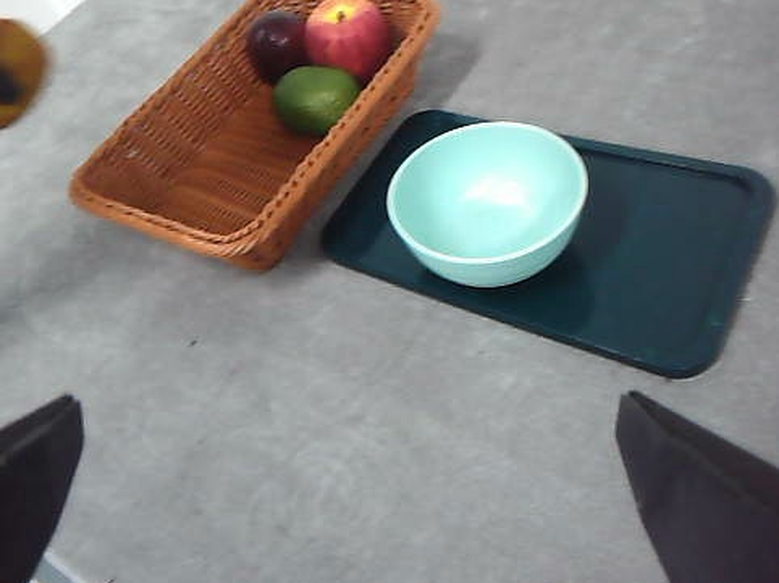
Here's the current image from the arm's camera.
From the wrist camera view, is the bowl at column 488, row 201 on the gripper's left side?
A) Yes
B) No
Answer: B) No
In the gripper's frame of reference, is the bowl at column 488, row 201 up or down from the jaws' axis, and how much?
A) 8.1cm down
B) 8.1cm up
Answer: A) 8.1cm down
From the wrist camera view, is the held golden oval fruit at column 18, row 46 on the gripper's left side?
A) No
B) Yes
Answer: B) Yes
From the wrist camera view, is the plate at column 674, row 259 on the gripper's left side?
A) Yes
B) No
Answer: B) No
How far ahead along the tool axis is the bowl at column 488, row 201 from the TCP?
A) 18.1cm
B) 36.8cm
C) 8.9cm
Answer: B) 36.8cm
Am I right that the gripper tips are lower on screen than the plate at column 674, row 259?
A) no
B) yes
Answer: B) yes
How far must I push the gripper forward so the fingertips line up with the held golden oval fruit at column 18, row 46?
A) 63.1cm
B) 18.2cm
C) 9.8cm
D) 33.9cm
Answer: D) 33.9cm
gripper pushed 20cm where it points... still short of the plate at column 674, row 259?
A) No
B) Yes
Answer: B) Yes
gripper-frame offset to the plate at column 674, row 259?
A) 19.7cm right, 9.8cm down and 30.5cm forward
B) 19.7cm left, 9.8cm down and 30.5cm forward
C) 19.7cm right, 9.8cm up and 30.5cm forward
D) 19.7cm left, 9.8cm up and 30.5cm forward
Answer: A) 19.7cm right, 9.8cm down and 30.5cm forward
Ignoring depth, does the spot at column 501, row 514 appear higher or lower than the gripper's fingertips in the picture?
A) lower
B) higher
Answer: A) lower
